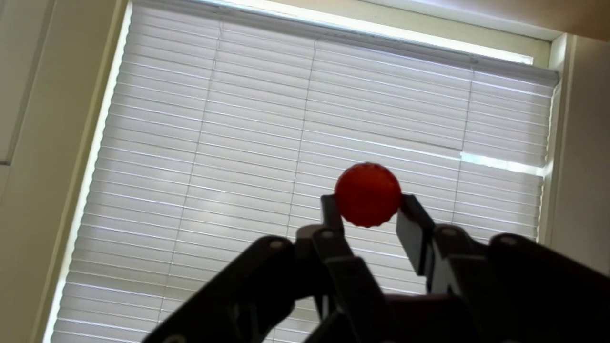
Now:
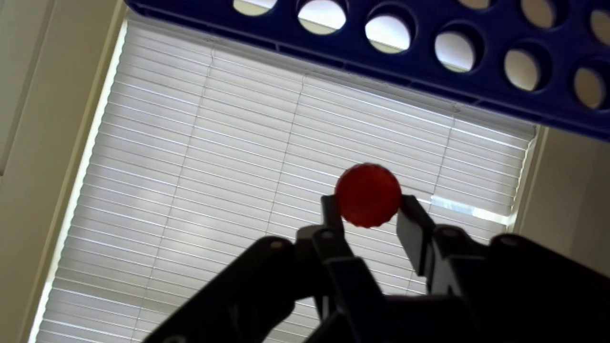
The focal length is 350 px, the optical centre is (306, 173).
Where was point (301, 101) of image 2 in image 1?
[315, 66]
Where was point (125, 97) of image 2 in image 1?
[134, 77]
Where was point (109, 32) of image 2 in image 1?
[115, 11]
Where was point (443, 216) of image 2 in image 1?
[474, 173]
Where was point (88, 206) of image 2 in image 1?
[101, 191]
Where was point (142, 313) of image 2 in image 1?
[165, 303]
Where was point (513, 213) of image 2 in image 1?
[549, 163]
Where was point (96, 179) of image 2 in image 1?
[109, 162]
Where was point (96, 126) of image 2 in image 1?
[105, 108]
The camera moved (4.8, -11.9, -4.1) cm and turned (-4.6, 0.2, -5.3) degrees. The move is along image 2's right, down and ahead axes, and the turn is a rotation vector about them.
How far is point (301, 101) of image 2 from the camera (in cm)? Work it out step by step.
Same point in image 1: (315, 66)
Lens distortion: small
Without the rotation = (315, 66) rotated by (4.6, -0.2, 5.3) degrees = (325, 36)
Disparity in y = 36 − 101 = -65 px
Pixels from centre = 36 − 173 = -137 px
Depth = (focal length × move down − pixels from centre × move ahead) / disparity = (350 × (-11.9) − (-137) × (-4.1)) / (-65) = (-4165 − 561.7) / (-65) = -4726.7 / (-65) = 72.7 cm
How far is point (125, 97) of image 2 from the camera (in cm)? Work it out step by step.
Same point in image 1: (134, 77)
Lens distortion: small
Without the rotation = (134, 77) rotated by (4.6, -0.2, 5.3) degrees = (139, 30)
Disparity in y = 30 − 97 = -67 px
Pixels from centre = 30 − 173 = -143 px
Depth = (focal length × move down − pixels from centre × move ahead) / disparity = (350 × (-11.9) − (-143) × (-4.1)) / (-67) = (-4165 − 586.3) / (-67) = -4751.3 / (-67) = 70.9 cm
